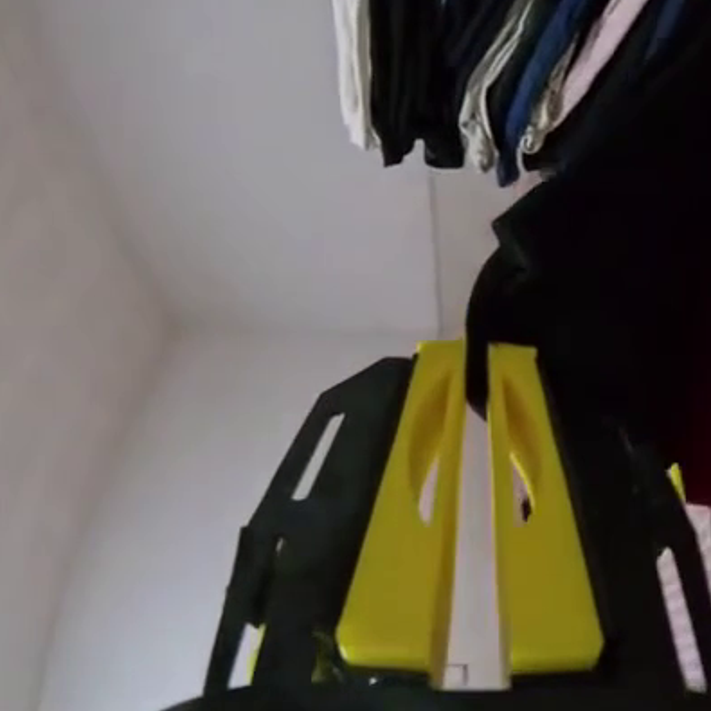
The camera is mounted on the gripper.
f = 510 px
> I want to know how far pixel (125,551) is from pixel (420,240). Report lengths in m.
1.750 m
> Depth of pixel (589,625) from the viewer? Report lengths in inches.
2.2 in
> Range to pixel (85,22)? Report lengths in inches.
56.4 in
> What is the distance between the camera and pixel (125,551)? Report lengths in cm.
197.8 cm
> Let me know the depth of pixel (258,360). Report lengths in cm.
247.6 cm
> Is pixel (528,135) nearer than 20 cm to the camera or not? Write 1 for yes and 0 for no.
0
